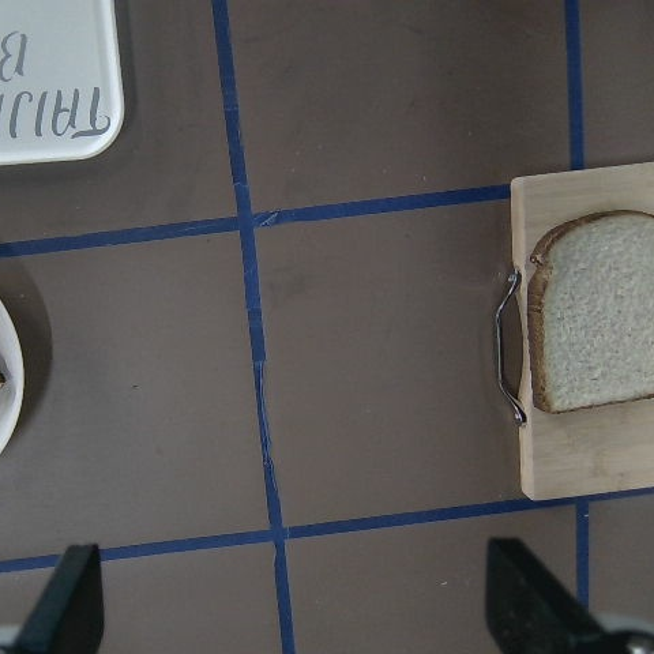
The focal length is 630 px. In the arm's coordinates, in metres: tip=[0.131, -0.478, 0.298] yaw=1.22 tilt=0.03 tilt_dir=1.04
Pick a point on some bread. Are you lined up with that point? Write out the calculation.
Bread: pixel (601, 286)
Going straight down, the gripper lands at: (248, 358)
Offset right in the image ≈ 0.242 m
Offset up in the image ≈ 0.048 m
Image right, in the arm's axes = (cos(yaw), sin(yaw)) = (cos(1.22), sin(1.22)) = (0.344, 0.939)
Image up, in the arm's axes = (-sin(yaw), cos(yaw)) = (-0.939, 0.344)
Move = offset right × image right + offset up × image up = 0.242 × (0.344, 0.939) + 0.048 × (-0.939, 0.344) = (0.038, 0.244) m
Goal = tip + move = (0.131, -0.478) + (0.038, 0.244) = (0.169, -0.234) m
Distance to move = √(0.038² + 0.244²) = 0.247 m
Lined up (within 0.02 m)? 0.247 ≥ 0.02, so no
